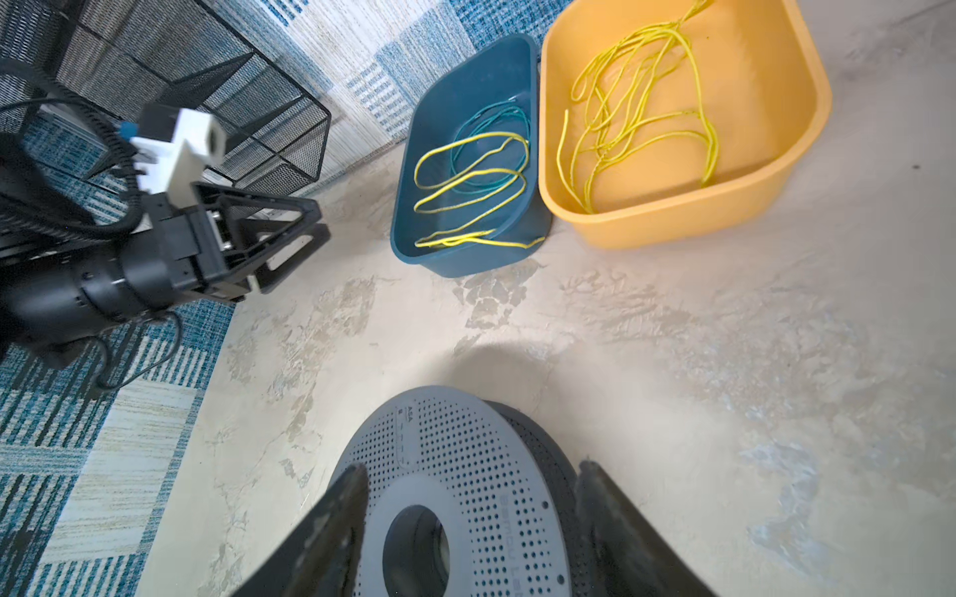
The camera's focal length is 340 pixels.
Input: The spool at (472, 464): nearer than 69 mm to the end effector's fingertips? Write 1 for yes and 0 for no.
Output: 0
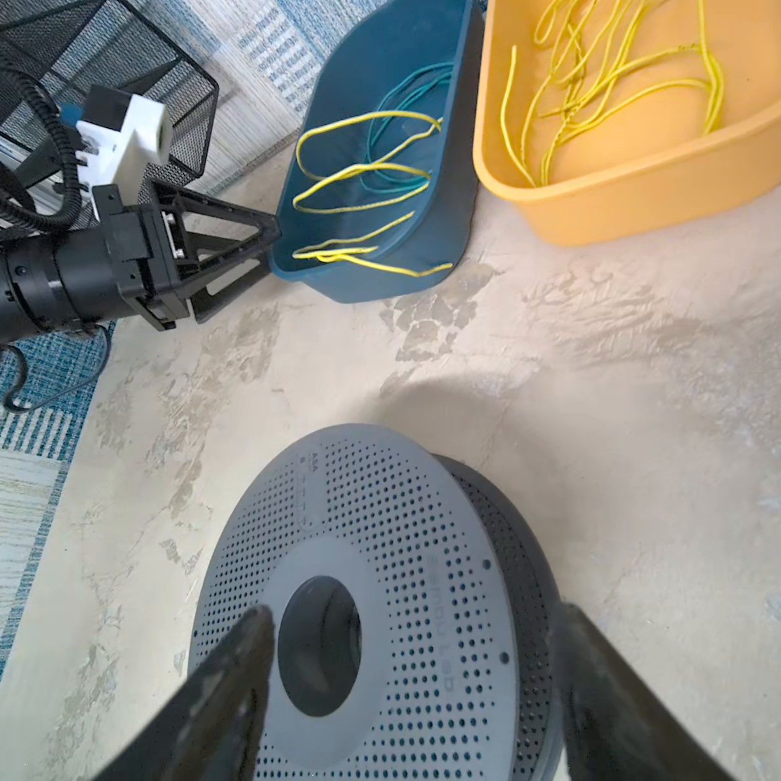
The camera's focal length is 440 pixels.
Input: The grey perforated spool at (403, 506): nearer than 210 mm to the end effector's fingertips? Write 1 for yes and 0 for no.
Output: 1
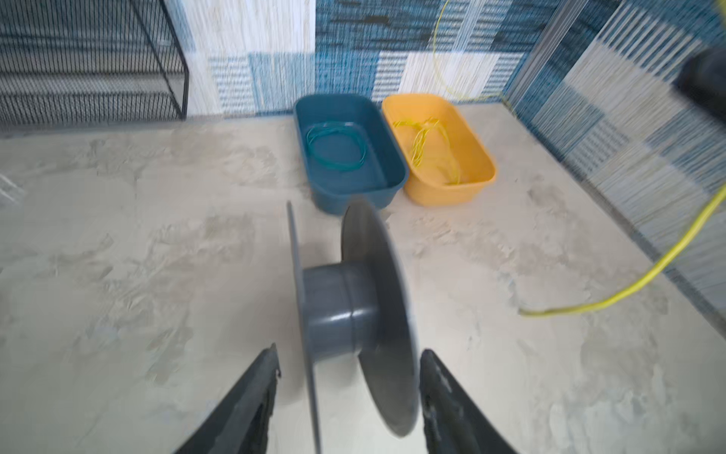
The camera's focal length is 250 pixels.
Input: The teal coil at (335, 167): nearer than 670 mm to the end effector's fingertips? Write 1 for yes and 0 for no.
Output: 1
